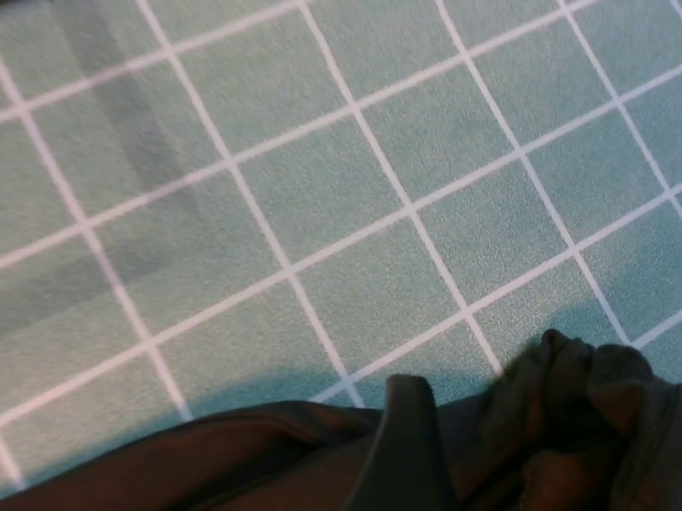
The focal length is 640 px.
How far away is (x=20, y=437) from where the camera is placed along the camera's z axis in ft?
0.57

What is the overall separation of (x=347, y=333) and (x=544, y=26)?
0.14m

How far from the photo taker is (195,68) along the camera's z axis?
0.664ft

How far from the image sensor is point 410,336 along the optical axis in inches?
8.16

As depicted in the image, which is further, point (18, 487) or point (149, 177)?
point (149, 177)

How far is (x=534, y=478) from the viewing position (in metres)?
0.19

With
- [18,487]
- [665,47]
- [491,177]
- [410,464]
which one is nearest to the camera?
[410,464]

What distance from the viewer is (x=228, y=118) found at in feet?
0.67

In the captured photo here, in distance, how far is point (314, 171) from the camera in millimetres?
207

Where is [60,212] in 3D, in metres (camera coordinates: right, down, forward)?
(-0.081, -0.012, 0.185)

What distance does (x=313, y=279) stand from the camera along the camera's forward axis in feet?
0.66

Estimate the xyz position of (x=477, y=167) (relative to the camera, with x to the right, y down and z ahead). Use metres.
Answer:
(0.048, -0.031, 0.226)

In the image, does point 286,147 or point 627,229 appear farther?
point 627,229

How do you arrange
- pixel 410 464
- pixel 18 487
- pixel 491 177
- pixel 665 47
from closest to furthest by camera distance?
pixel 410 464
pixel 18 487
pixel 491 177
pixel 665 47

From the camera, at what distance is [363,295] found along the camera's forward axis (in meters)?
0.21

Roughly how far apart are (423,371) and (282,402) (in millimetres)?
48

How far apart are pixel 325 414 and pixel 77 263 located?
84 millimetres

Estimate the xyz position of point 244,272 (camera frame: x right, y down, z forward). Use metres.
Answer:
(-0.030, 0.005, 0.196)

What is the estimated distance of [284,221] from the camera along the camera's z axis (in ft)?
0.66

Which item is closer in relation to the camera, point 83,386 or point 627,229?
point 83,386

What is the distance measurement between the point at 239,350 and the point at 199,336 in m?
0.01

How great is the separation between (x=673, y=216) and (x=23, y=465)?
234mm
